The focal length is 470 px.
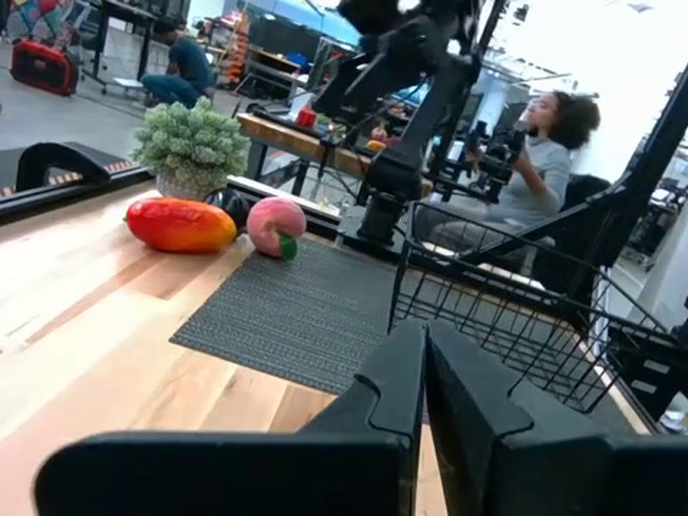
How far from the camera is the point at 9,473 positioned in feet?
0.85

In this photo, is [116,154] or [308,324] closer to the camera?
[308,324]

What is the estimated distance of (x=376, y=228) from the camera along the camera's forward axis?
2.465ft

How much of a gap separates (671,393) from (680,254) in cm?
254.5

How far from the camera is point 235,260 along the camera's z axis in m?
0.58

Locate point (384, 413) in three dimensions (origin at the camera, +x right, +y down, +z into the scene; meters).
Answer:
(0.006, 0.021, 0.062)

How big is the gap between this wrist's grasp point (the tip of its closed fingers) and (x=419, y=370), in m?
0.03

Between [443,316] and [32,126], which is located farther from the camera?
[32,126]

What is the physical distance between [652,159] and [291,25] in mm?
4995

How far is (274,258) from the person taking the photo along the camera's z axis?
621mm

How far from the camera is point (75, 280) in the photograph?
44.2cm

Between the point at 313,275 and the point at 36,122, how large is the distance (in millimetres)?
4041

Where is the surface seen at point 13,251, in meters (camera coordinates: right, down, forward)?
(-0.304, -0.006, 0.456)

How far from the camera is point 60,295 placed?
0.41 metres

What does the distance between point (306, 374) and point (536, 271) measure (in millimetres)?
539

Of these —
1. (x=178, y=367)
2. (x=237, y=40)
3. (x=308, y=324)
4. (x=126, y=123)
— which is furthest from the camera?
(x=237, y=40)

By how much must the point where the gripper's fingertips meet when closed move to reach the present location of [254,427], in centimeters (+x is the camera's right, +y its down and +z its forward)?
(-8.4, 10.2, 22.9)

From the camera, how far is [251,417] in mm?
345

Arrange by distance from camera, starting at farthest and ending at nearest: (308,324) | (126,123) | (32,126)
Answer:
(126,123) > (32,126) > (308,324)

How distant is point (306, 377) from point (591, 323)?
0.54 meters

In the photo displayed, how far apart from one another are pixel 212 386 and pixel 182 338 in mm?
64

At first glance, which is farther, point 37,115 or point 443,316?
point 37,115

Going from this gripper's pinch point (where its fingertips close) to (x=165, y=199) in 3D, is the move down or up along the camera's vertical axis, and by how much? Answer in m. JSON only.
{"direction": "up", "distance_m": 0.085}

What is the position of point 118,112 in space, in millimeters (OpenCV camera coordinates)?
(-2258, -1467, 4892)

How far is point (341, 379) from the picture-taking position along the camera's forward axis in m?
0.42

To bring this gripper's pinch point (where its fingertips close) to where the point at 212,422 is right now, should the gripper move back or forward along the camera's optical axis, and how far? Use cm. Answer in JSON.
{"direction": "forward", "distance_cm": 22.4}

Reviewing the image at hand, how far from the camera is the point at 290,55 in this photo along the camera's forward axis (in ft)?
16.65
